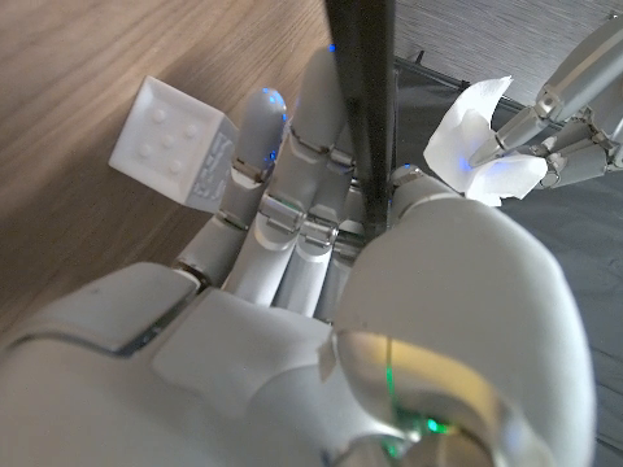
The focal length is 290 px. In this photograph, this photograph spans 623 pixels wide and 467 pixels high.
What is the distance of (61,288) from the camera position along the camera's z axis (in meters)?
0.172

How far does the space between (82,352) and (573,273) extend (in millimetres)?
908

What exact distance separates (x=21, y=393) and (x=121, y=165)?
5.86 inches

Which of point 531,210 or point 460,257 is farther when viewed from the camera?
point 531,210

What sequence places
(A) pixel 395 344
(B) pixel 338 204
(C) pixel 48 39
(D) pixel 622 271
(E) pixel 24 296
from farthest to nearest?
(D) pixel 622 271, (E) pixel 24 296, (C) pixel 48 39, (B) pixel 338 204, (A) pixel 395 344

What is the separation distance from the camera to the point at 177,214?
249mm

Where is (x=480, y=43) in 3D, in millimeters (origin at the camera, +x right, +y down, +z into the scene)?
(1028, -1062, 1774)

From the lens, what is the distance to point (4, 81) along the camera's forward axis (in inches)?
4.47

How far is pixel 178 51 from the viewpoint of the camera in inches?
7.25

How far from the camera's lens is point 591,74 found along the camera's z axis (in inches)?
7.57

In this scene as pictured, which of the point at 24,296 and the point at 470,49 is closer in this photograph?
the point at 24,296

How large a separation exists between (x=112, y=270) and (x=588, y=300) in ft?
2.949

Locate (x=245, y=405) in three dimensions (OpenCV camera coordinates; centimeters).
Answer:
(-1.3, 3.1, 5.6)

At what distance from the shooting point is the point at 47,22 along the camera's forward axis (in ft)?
0.391

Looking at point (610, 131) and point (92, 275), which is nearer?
point (92, 275)

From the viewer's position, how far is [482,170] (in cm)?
26.0

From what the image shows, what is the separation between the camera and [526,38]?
66.67 inches

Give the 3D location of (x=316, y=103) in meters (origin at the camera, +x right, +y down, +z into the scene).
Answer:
(0.001, -0.033, 0.081)

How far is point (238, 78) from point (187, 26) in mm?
71

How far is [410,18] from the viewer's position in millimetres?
1859

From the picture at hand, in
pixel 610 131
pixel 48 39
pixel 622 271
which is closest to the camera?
pixel 48 39

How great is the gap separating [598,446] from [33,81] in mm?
875

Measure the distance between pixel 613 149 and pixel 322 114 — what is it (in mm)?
265
